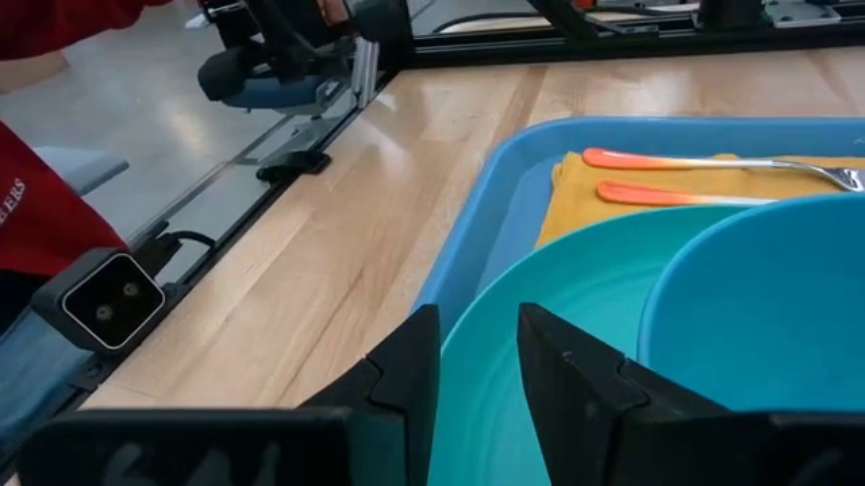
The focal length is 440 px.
Prompt: Suppose the image is cut down the middle and the two halves trade places. Would the fork located at (x=608, y=159) then sit in the left-hand half?
Response: yes

Prompt: In a vertically flipped version of this photo, is the yellow-orange napkin located at (x=577, y=209) on the right or left?
Response: right

